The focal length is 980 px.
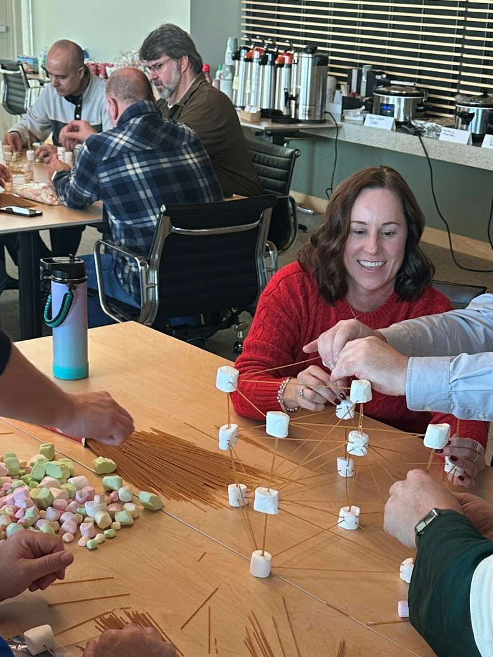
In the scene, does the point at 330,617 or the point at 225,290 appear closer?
the point at 330,617

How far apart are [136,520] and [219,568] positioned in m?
0.23

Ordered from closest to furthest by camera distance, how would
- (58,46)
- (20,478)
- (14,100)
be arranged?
(20,478) → (58,46) → (14,100)

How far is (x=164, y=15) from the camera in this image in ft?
28.7

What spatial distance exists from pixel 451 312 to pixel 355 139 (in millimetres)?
4748

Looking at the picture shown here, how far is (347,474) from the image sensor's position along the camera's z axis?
2026 millimetres

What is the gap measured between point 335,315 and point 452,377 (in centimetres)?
77

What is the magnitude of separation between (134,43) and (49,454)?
7.84 meters

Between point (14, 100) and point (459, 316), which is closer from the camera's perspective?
point (459, 316)

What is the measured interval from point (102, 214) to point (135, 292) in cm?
47

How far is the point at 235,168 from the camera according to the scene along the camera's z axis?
5.29 metres

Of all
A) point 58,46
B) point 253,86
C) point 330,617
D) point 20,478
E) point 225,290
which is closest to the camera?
point 330,617

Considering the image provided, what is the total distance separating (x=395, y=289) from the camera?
266 centimetres

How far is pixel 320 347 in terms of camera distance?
6.86ft

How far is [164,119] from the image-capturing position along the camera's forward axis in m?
4.26

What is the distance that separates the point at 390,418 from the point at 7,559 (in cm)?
126

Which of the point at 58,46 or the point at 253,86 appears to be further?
the point at 253,86

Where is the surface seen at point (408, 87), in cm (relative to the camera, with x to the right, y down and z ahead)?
(116, -170, 710)

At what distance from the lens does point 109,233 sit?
440 centimetres

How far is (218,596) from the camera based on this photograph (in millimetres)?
1559

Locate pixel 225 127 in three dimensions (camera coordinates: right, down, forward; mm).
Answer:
(-107, -1035, 5203)

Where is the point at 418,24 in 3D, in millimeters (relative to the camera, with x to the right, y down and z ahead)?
(1250, -2188, 7261)

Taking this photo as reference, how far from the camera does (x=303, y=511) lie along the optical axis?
74.0 inches
